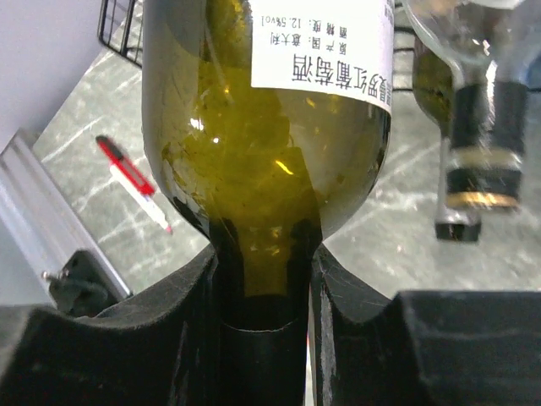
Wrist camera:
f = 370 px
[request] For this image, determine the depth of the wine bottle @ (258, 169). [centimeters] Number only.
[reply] 9
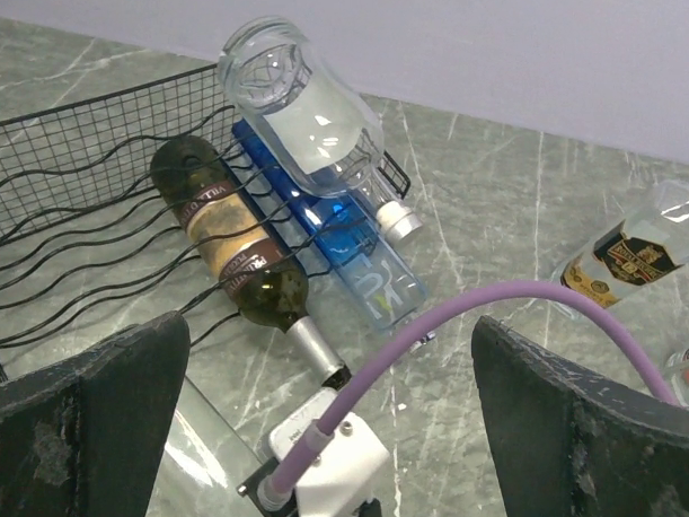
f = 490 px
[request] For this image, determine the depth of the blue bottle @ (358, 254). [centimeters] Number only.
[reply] 48
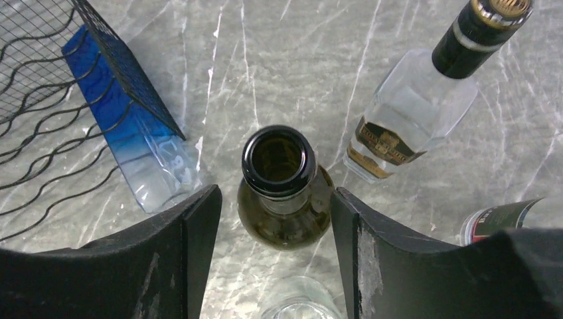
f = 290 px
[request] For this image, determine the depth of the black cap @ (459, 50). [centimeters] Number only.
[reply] 16
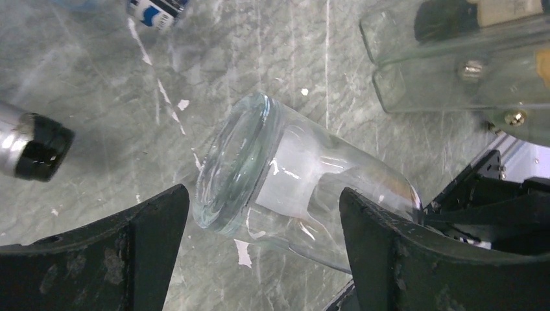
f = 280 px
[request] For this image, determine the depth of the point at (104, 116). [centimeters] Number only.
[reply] 18
